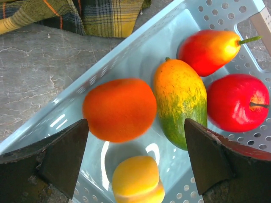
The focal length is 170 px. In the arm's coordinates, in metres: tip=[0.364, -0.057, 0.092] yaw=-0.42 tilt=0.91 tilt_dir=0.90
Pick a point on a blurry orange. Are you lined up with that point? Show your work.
Blurry orange: pixel (119, 109)
Where the gripper would land if lowered vertically: (135, 122)
Offset right in the image ≈ -0.014 m
Offset up in the image ≈ 0.012 m
Image right, in the arm's axes = (cos(yaw), sin(yaw)) = (cos(-0.42), sin(-0.42)) = (0.913, -0.408)
Image up, in the arm's axes = (-sin(yaw), cos(yaw)) = (0.408, 0.913)
Move = offset right * image right + offset up * image up = -0.014 * (0.913, -0.408) + 0.012 * (0.408, 0.913) = (-0.008, 0.017) m
New position = tip + move = (0.364, -0.057) + (-0.008, 0.017) = (0.356, -0.040) m
Distance to move = sqrt((-0.008)^2 + 0.017^2) = 0.019 m
Lined up (within 0.02 m)? 0.019 < 0.02, so yes
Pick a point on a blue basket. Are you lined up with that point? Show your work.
Blue basket: pixel (72, 106)
Where the gripper would land if lowered vertically: (135, 122)
Offset right in the image ≈ -0.059 m
Offset up in the image ≈ 0.013 m
Image right, in the arm's axes = (cos(yaw), sin(yaw)) = (cos(-0.42), sin(-0.42)) = (0.913, -0.408)
Image up, in the arm's axes = (-sin(yaw), cos(yaw)) = (0.408, 0.913)
Move = offset right * image right + offset up * image up = -0.059 * (0.913, -0.408) + 0.013 * (0.408, 0.913) = (-0.049, 0.036) m
New position = tip + move = (0.364, -0.057) + (-0.049, 0.036) = (0.315, -0.021) m
Distance to move = sqrt((-0.049)^2 + 0.036^2) = 0.061 m
Lined up (within 0.02 m)? 0.061 >= 0.02, so no
